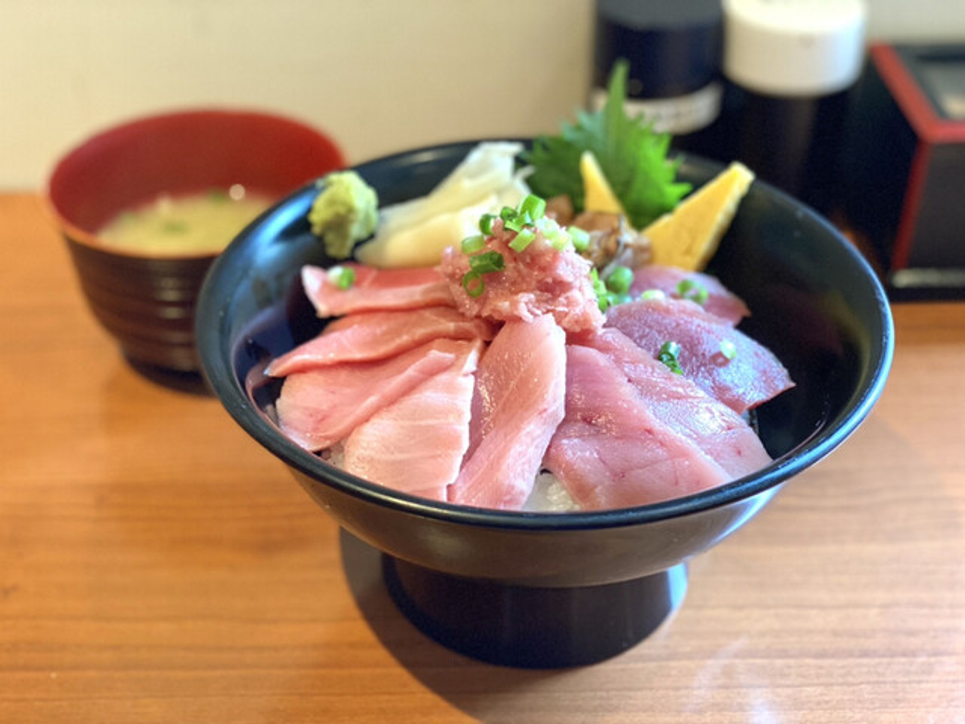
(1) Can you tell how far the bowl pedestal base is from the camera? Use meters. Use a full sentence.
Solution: The camera is separated from the bowl pedestal base by 0.449 m.
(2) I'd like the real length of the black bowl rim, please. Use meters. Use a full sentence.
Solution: The length of the black bowl rim is about 0.162 m.
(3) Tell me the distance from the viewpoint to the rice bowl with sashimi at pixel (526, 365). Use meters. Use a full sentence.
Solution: The range from the camera to the rice bowl with sashimi at pixel (526, 365) is 0.429 m.
